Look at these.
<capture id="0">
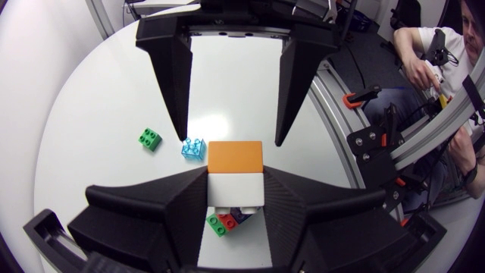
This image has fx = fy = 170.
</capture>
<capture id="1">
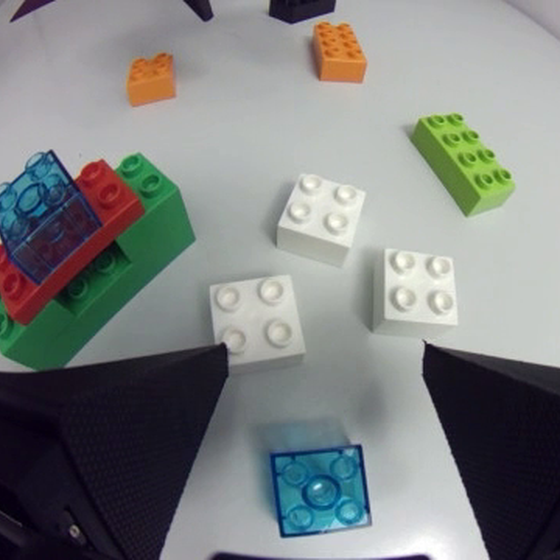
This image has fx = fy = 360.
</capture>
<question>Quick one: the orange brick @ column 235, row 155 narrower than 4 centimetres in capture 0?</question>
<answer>yes</answer>
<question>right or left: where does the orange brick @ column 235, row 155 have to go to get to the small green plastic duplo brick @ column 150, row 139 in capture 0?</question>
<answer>left</answer>
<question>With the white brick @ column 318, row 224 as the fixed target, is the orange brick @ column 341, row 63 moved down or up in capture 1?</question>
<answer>down</answer>
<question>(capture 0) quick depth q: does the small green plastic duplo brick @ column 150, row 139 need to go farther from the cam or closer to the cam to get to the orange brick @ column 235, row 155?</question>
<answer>closer</answer>
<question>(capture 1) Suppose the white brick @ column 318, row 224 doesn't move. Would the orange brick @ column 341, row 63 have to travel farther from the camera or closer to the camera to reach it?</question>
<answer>closer</answer>
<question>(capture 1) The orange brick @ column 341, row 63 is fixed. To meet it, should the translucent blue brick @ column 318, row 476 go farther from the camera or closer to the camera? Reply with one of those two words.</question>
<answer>farther</answer>
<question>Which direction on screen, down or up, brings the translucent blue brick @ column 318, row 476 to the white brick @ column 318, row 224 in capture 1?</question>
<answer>up</answer>
